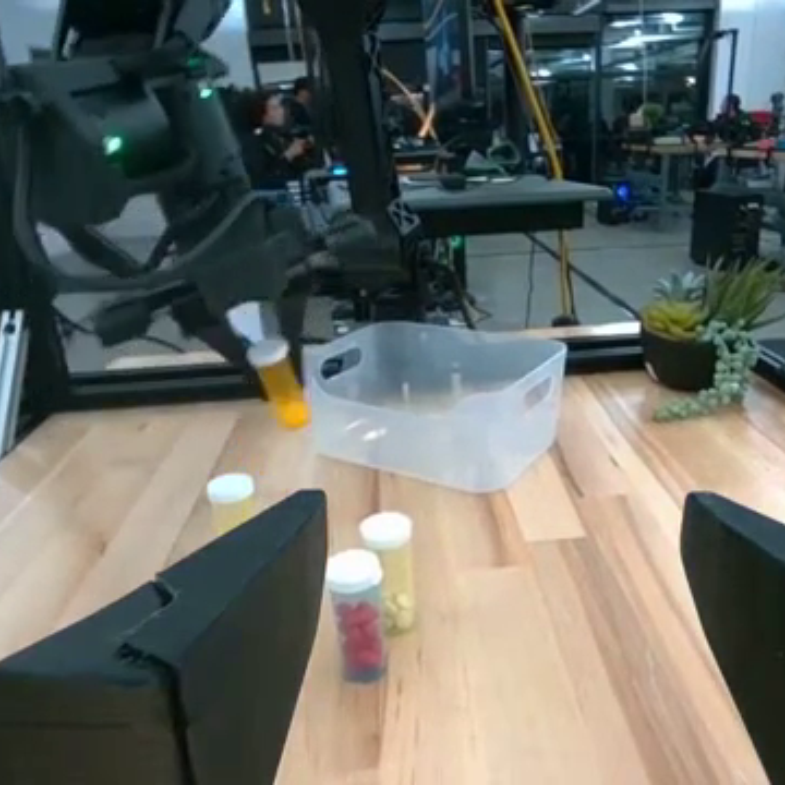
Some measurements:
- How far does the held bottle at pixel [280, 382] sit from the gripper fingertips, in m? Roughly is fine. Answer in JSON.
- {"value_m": 0.39}
